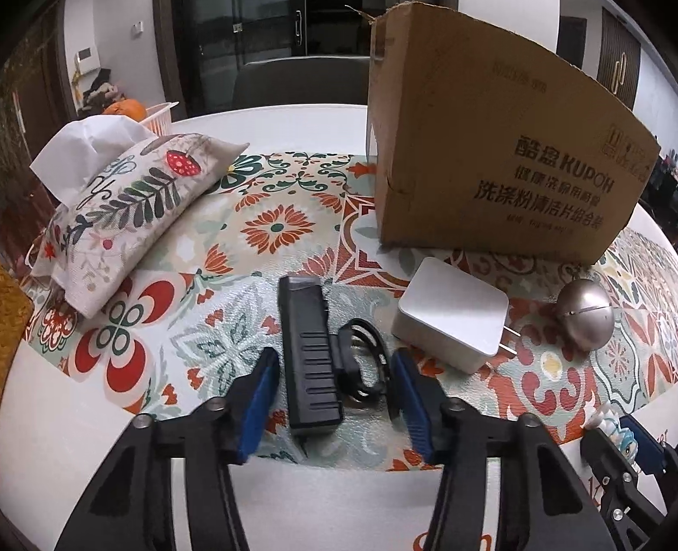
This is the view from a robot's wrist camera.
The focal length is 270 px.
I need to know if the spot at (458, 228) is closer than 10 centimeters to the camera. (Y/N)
N
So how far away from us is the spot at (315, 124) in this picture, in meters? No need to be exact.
about 0.36 meters
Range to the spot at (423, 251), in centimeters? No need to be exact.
about 17 centimeters
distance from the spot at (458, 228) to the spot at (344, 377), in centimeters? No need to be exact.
about 12 centimeters
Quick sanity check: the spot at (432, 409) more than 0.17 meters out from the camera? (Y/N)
N
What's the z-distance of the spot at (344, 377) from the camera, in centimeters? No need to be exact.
about 10 centimeters
